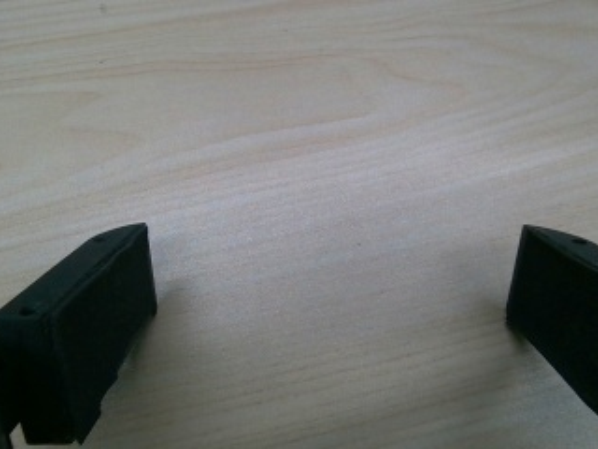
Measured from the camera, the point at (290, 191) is twelve centimetres away.
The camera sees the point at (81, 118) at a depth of thirteen centimetres.
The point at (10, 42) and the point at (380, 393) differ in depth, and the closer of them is the point at (380, 393).
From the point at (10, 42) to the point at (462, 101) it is sixteen centimetres.
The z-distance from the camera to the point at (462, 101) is fourteen centimetres.
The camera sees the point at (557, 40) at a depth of fifteen centimetres.
